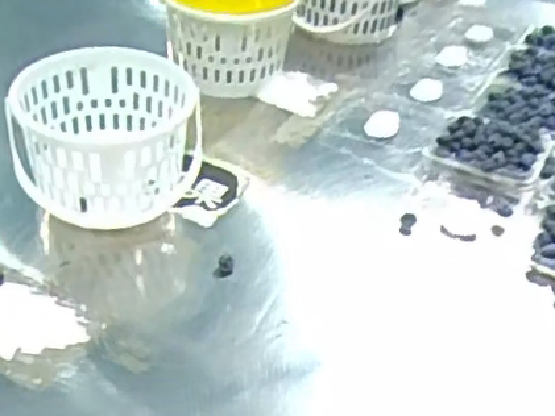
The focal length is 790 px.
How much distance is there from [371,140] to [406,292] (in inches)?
7.63

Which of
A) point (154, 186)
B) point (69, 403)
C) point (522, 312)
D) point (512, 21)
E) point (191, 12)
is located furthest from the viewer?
point (512, 21)

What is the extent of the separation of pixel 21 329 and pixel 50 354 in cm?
4.1

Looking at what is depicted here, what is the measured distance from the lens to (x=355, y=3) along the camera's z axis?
3.648ft

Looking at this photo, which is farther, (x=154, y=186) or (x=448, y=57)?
(x=448, y=57)

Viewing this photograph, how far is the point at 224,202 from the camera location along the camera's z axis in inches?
34.15

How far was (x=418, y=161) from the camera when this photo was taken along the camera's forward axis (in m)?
0.93

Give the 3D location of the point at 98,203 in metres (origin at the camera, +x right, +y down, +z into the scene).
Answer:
(-0.178, -0.005, 0.778)

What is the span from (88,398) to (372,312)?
0.39m

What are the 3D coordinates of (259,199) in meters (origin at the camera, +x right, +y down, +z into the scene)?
(-0.021, -0.010, 0.902)

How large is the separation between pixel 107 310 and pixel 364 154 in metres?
0.35

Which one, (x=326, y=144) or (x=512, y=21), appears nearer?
(x=326, y=144)

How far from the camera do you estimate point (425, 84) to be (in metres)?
1.08

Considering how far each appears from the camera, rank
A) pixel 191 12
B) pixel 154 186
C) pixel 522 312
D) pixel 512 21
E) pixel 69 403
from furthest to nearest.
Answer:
pixel 512 21, pixel 191 12, pixel 522 312, pixel 154 186, pixel 69 403

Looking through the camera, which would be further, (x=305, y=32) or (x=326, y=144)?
(x=305, y=32)

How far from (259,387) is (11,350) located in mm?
225

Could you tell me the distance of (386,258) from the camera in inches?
35.15

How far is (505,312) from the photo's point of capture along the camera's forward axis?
919mm

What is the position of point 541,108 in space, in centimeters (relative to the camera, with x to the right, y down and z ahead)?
(33.5, -12.7, 101.8)

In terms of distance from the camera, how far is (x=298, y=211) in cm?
88.5

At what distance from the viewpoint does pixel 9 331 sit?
2.293 ft

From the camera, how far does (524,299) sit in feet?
2.96

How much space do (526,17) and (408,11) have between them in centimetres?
23.1
